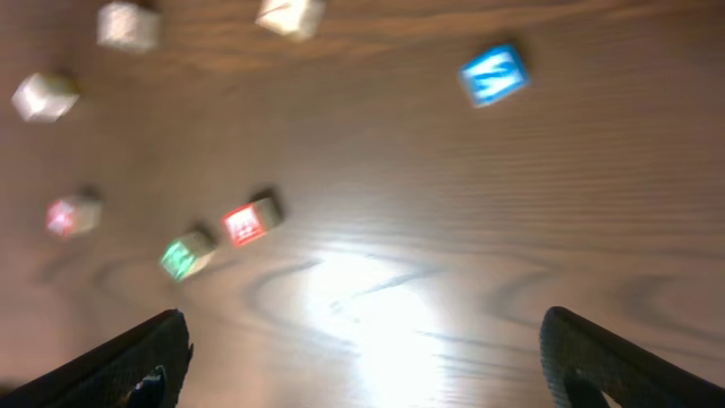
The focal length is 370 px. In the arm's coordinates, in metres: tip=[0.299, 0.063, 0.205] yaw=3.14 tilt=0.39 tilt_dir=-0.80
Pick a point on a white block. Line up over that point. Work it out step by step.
White block: at (47, 95)
Where the gripper would land: (434, 207)
Gap right in the image ≈ -0.386 m
Gap up in the image ≈ 0.100 m
Image right, in the arm's axes = (cos(yaw), sin(yaw)) = (cos(3.14), sin(3.14)) = (-1.000, 0.002)
Image up, in the arm's axes = (-sin(yaw), cos(yaw)) = (-0.002, -1.000)
Move = gap right × image right + gap up × image up = -0.386 × (-1.000, 0.002) + 0.100 × (-0.002, -1.000) = (0.386, -0.101) m
Goal = tip + move = (0.299, 0.063) + (0.386, -0.101) = (0.685, -0.038) m
Length of the move = √(0.386² + (-0.101)²) = 0.399 m
Lined up before the move (within 0.02 m)? 0.399 ≥ 0.02, so no
